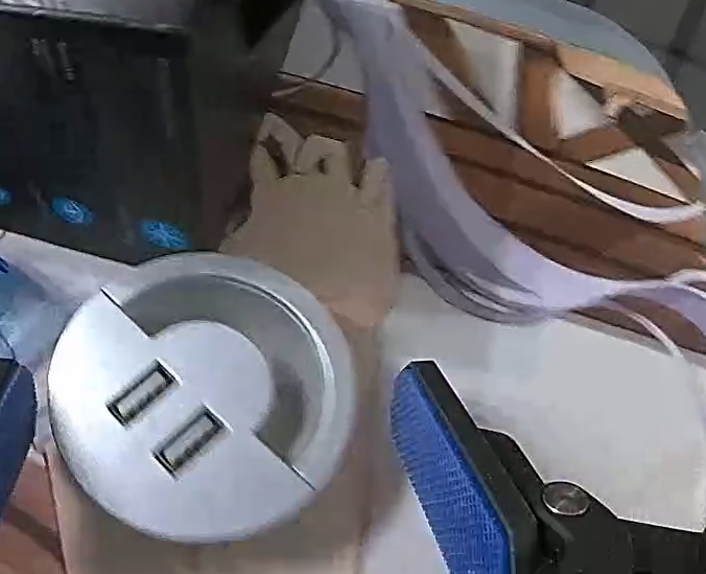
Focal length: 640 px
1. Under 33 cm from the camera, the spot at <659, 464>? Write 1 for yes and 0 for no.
1
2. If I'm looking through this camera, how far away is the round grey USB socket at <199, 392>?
10.5 cm.
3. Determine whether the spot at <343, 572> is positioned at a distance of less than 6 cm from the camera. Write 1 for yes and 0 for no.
0
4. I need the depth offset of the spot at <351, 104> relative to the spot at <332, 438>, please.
7.5 cm.
